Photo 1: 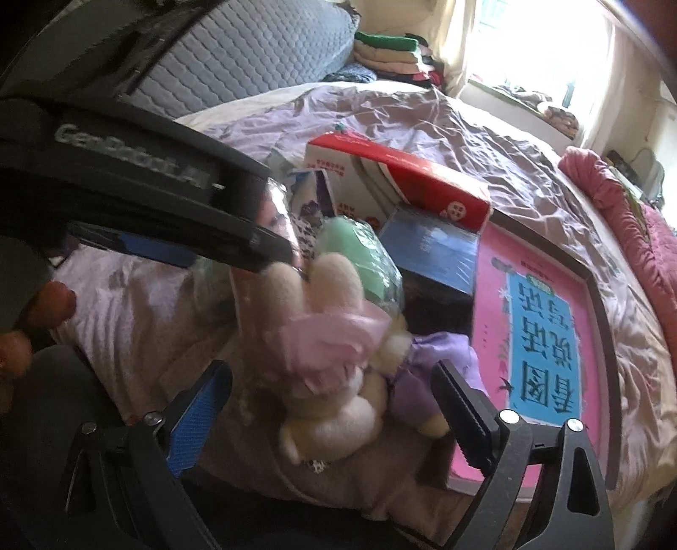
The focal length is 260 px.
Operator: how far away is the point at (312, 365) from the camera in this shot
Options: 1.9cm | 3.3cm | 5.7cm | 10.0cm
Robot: 10.0cm
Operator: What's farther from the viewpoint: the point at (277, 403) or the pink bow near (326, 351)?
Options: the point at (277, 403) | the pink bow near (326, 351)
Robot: the point at (277, 403)
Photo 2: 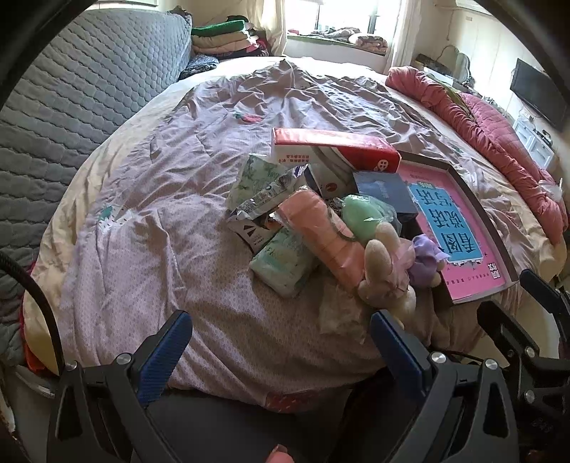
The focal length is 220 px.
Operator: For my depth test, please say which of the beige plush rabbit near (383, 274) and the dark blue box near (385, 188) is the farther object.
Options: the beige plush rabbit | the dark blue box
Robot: the dark blue box
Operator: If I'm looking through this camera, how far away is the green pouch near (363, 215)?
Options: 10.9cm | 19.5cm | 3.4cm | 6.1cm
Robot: 19.5cm
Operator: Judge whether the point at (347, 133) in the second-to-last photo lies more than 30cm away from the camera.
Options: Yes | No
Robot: Yes
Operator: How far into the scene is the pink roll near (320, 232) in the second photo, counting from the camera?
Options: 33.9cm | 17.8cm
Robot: 17.8cm
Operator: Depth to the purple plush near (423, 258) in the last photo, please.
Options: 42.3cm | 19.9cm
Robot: 19.9cm
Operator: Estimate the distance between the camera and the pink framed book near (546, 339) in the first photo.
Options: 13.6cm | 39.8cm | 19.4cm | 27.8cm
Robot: 19.4cm
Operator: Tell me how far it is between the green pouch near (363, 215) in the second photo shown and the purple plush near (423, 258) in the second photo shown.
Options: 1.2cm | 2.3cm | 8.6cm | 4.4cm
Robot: 8.6cm
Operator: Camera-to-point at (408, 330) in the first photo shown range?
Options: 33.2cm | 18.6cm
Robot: 18.6cm
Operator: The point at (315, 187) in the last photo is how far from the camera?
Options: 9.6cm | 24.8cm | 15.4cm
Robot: 24.8cm
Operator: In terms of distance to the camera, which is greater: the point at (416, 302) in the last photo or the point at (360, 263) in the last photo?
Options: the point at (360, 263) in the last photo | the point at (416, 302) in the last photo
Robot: the point at (416, 302) in the last photo
